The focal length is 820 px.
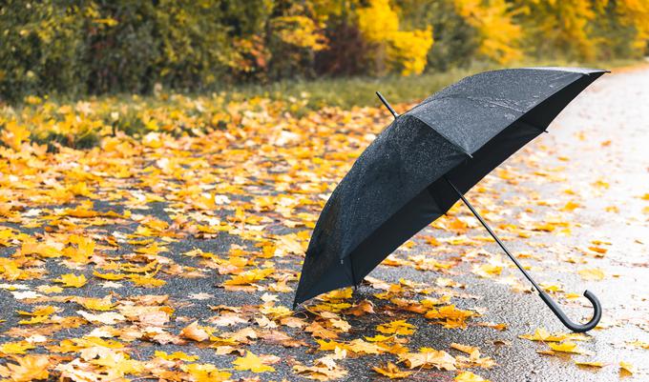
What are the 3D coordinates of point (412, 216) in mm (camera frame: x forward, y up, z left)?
(3654, -114, -392)

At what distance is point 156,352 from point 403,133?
1232 millimetres

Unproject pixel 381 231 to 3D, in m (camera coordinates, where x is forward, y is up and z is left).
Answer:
(3.57, -0.18, -0.25)

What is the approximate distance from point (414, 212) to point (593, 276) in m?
1.33

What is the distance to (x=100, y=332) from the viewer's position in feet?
10.3

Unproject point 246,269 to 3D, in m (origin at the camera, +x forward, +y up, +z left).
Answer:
(4.29, -0.41, 0.41)

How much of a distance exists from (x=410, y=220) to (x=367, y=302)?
1.50ft

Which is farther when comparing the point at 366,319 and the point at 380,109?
the point at 380,109

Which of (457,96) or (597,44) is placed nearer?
(457,96)

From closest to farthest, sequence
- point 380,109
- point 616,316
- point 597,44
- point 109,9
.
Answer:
point 616,316, point 109,9, point 380,109, point 597,44

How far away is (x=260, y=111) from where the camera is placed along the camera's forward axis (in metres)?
10.2

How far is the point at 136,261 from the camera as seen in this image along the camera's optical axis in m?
4.31

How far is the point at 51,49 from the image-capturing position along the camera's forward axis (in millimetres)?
9445

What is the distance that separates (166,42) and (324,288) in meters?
8.29

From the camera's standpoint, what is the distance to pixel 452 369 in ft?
9.97

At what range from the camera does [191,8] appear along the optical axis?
37.3ft

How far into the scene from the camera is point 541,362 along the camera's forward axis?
3.14 m

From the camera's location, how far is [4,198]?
525 centimetres

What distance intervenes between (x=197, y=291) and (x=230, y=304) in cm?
25

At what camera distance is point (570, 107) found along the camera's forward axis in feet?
52.7

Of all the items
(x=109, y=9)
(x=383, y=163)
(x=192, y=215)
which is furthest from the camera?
(x=109, y=9)

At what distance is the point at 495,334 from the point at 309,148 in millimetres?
5357

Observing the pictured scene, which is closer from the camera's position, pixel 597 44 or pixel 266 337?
pixel 266 337
